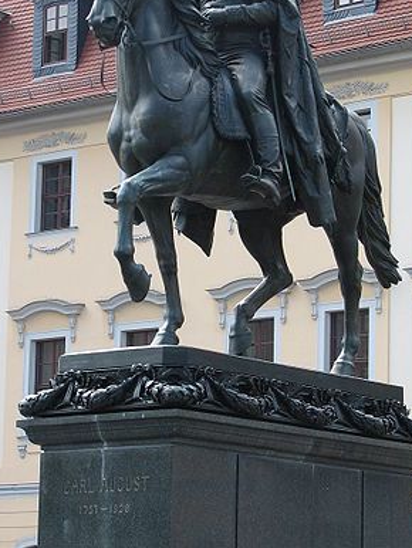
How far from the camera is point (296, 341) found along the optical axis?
35059mm

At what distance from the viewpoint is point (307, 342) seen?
34965 mm

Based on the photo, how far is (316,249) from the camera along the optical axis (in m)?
35.2

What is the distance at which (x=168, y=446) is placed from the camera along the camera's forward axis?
37.5 ft

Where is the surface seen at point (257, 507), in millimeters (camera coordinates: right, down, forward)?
(281, 1267, 12004)

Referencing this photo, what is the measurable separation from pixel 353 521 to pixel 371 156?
9.15 feet

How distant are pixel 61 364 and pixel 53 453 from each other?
21.5 inches

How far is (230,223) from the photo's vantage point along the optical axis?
35.6m

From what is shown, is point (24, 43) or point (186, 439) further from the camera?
point (24, 43)

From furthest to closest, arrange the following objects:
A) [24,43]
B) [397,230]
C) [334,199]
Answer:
[24,43] > [397,230] > [334,199]

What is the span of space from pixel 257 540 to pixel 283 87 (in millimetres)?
2840

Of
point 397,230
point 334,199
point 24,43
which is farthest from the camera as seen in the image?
point 24,43

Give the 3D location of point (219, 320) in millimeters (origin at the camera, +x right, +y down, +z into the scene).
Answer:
(221, 756, 36248)

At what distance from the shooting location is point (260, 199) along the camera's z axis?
513 inches

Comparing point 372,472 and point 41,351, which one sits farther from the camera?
point 41,351

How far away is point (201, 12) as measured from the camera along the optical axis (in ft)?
43.2

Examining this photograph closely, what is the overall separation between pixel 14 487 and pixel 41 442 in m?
26.7

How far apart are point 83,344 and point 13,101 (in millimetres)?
4757

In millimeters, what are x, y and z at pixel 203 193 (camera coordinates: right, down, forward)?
(-12, -471, 12986)

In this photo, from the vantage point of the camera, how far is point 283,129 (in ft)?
43.4

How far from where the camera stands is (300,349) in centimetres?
3503

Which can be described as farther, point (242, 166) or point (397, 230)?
point (397, 230)

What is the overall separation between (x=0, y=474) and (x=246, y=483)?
27.4 metres
